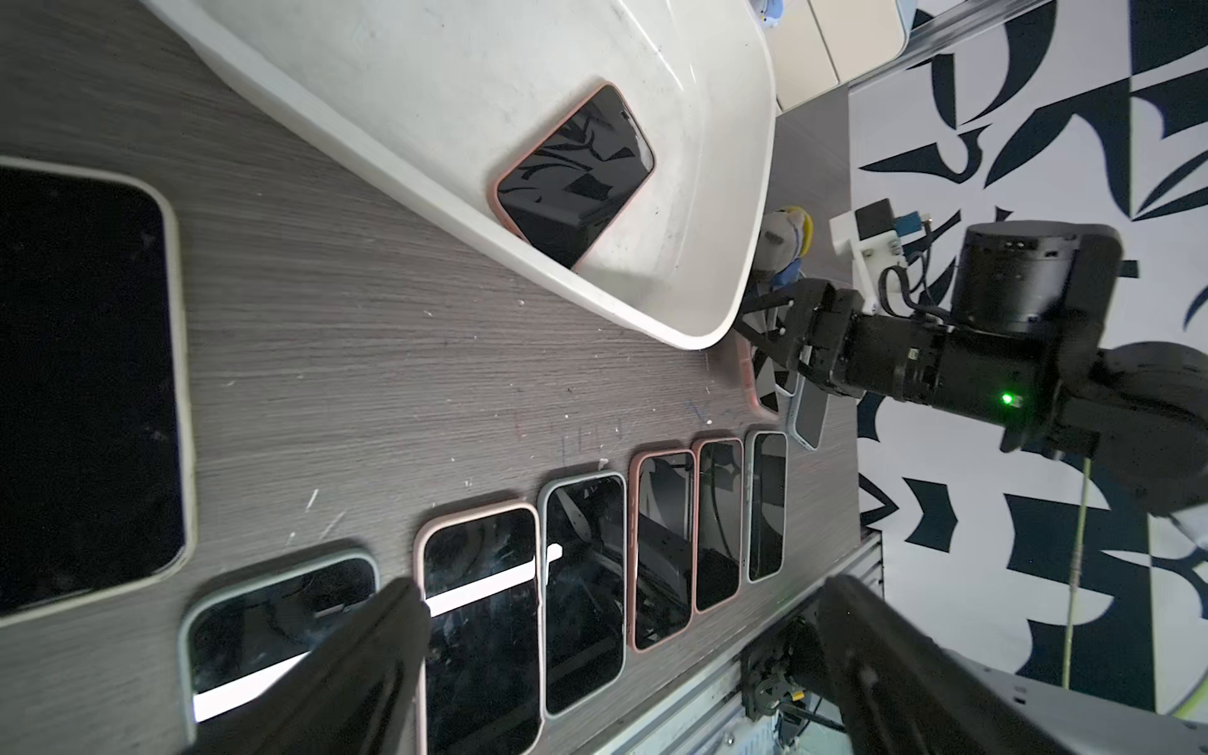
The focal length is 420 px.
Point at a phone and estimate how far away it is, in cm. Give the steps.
Position in the image: (560, 195)
Endpoints: (540, 140), (621, 211)
Size in pixels = √((621 − 540)² + (211 − 140)²) = 108 px
True size ≈ 7.7 cm
Depth = focal length × true size / size in pixels = 420 × 7.7 / 108 = 29.9 cm
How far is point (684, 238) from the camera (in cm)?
37.8
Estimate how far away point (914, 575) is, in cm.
67.5
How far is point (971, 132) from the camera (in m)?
0.60
